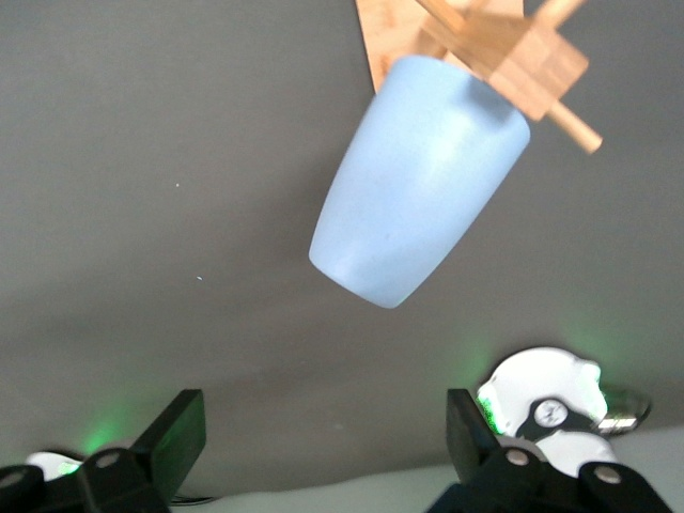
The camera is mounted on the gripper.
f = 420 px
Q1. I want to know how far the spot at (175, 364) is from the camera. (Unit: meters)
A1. 0.736 m

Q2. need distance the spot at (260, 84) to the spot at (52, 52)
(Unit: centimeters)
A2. 24.8 cm

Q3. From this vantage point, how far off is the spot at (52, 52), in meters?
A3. 0.481 m

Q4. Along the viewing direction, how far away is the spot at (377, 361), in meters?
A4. 0.689 m

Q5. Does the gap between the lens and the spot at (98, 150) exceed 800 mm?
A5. No

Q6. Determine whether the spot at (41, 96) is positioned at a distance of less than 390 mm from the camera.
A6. No

